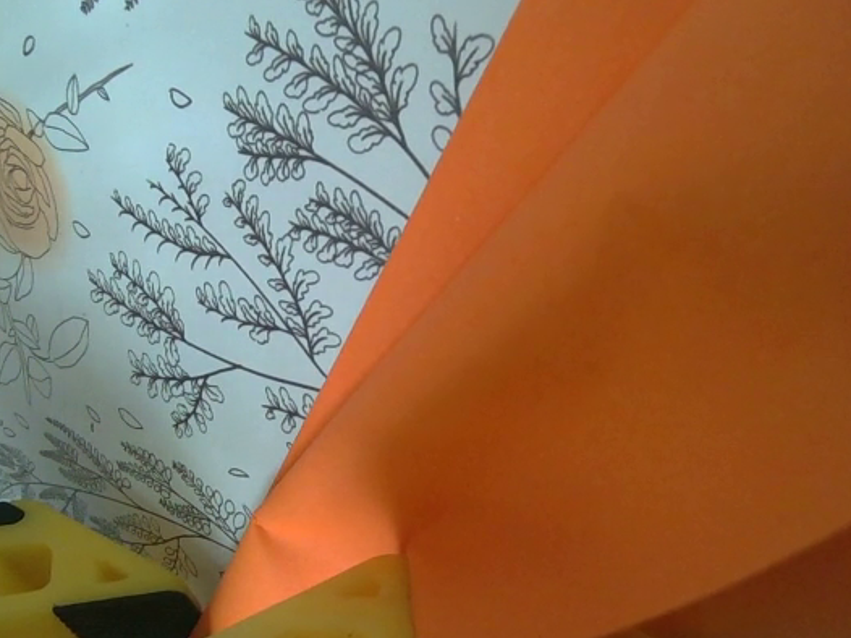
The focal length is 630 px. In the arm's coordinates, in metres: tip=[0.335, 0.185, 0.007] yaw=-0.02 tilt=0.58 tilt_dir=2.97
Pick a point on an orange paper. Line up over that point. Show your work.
Orange paper: pixel (622, 404)
Where the gripper would land: (418, 582)
Gap right in the image ≈ 0.028 m
Gap up in the image ≈ 0.040 m
Image right, in the arm's axes = (cos(yaw), sin(yaw)) = (cos(-0.02), sin(-0.02)) = (1.000, -0.020)
Image up, in the arm's axes = (-sin(yaw), cos(yaw)) = (0.020, 1.000)
Move = gap right · image right + gap up · image up = 0.028 · (1.000, -0.020) + 0.040 · (0.020, 1.000) = (0.029, 0.039) m
Target = tip + move = (0.335, 0.185) + (0.029, 0.039) = (0.364, 0.224) m
Distance to move = √(0.029² + 0.039²) = 0.049 m
Lined up before the move (within 0.02 m)? 0.049 ≥ 0.02, so no
